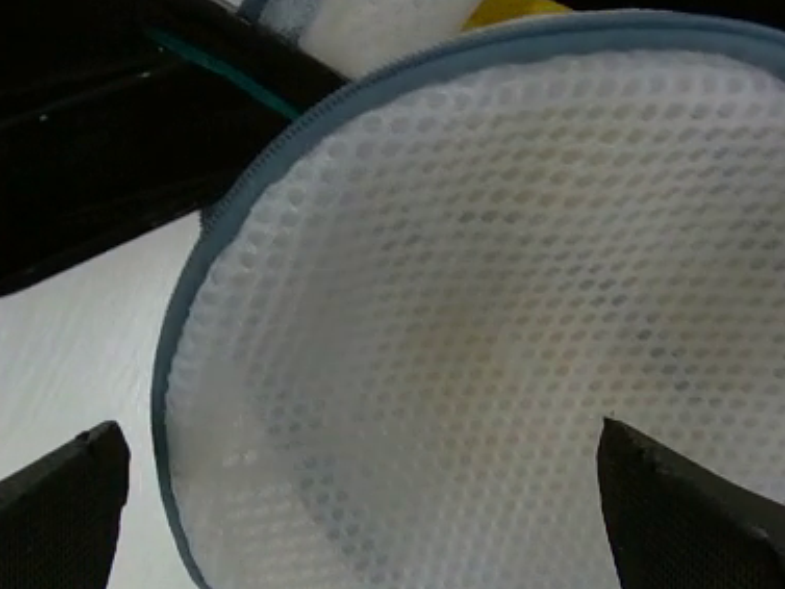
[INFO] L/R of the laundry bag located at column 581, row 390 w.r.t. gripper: right
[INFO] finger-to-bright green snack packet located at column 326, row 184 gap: can't see any bright green snack packet
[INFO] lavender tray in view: 0
